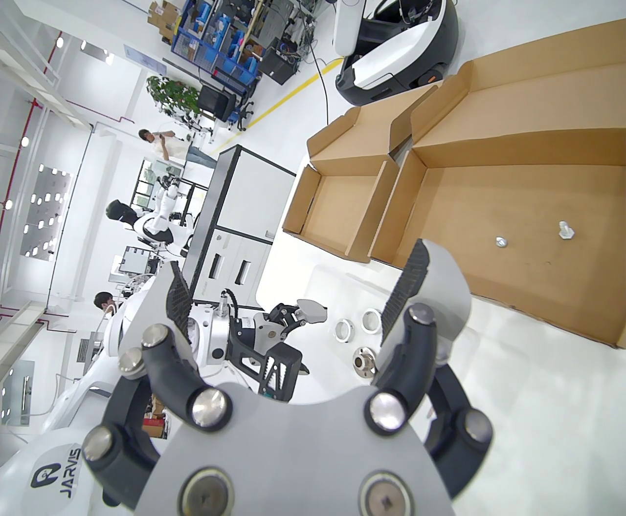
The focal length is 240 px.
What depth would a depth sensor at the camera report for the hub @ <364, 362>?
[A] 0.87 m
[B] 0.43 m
[B]

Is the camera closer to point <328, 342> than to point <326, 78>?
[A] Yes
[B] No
[A]

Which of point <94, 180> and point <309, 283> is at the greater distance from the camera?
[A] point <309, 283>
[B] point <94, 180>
[B]

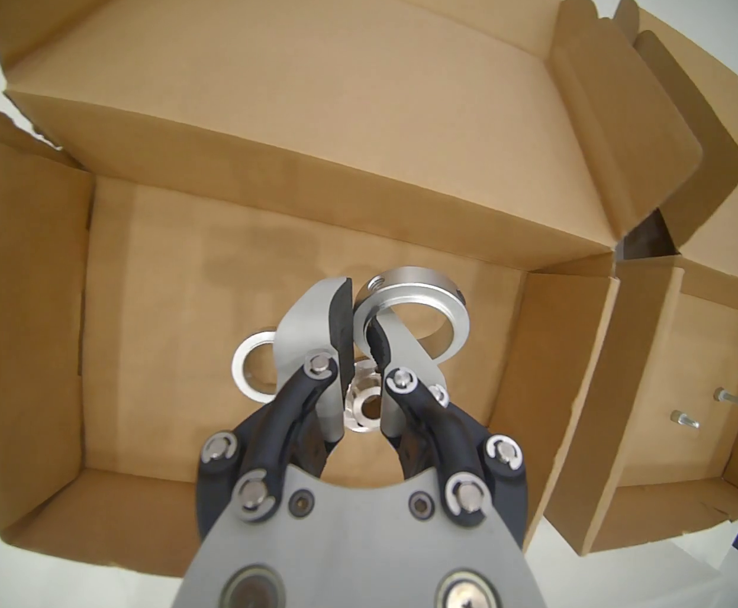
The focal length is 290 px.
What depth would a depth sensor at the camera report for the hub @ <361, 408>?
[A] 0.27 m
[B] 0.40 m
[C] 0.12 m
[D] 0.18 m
[D]

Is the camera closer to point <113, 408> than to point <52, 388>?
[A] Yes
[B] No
[B]

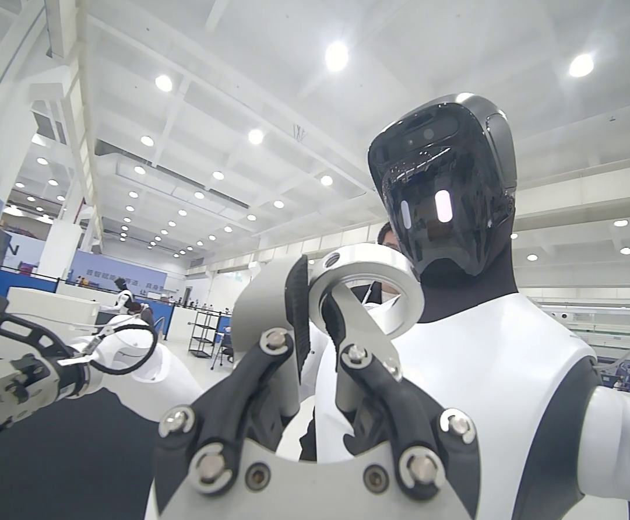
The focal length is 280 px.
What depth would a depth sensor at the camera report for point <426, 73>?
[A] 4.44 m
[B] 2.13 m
[A]

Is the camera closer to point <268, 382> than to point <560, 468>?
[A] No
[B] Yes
[B]

